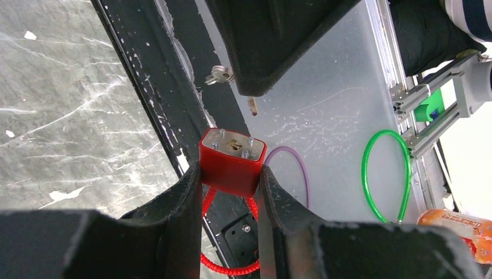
1. gripper aperture needed for the red padlock near [232, 152]?
A) 2.3 inches
B) 1.2 inches
C) 7.8 inches
D) 4.2 inches
B
2. I'd like the distance from the camera to the red padlock near [232, 152].
A) 4.9 inches
B) 7.1 inches
C) 3.3 inches
D) 10.4 inches
A
